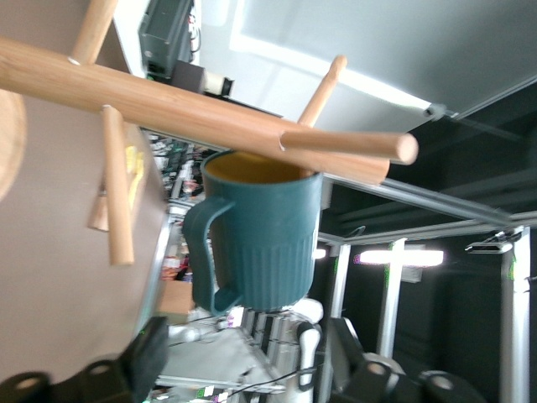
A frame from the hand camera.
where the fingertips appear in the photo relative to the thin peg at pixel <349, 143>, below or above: below
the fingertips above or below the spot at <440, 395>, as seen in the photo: above
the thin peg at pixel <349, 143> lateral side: right
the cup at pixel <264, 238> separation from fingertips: 1.9 inches
